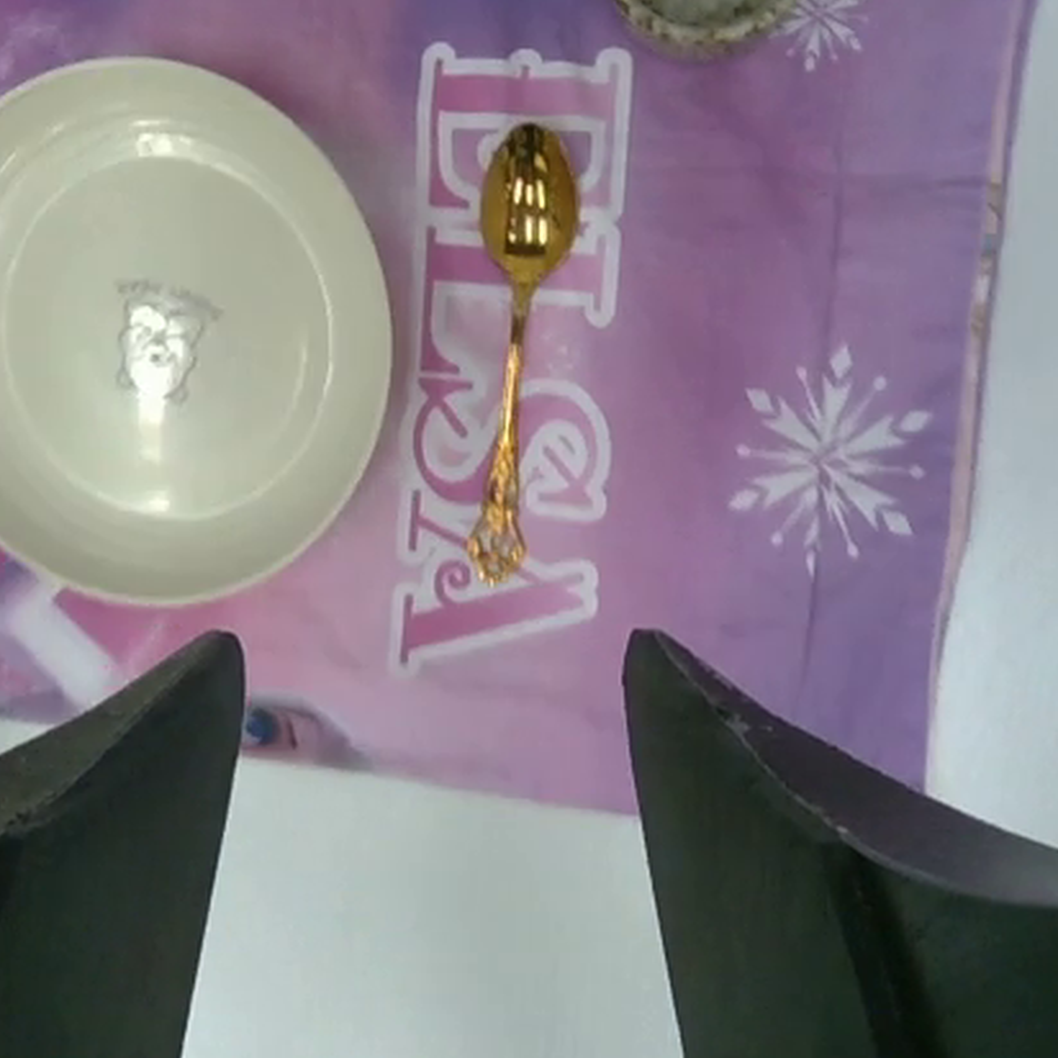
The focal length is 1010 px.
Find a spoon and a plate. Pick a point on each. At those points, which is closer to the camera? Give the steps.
Spoon: at (527, 199), depth ≈ 34.2 cm
Plate: at (139, 332), depth ≈ 38.9 cm
Depths: 34.2 < 38.9
Closer to the camera: spoon
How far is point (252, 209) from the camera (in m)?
0.370
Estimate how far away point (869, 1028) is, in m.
0.066
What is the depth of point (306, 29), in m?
0.364
